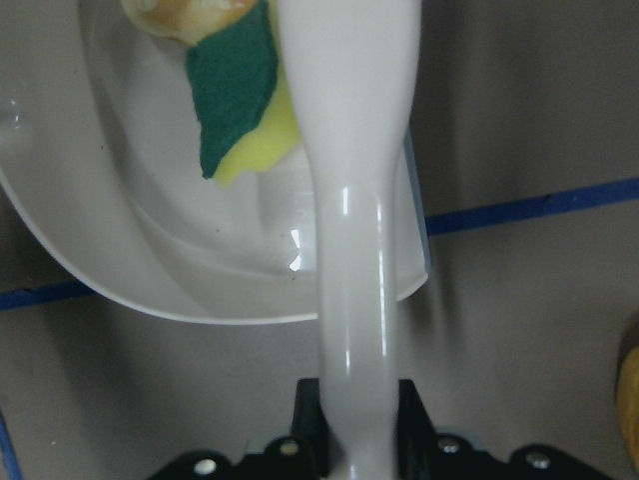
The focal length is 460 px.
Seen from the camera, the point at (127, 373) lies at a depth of 27.0 cm.
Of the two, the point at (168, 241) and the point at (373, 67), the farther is the point at (168, 241).
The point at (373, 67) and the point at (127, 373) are 23.2 cm apart.
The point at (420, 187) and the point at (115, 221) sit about 15.1 cm from each other.
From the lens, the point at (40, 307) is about 27.3 cm away.
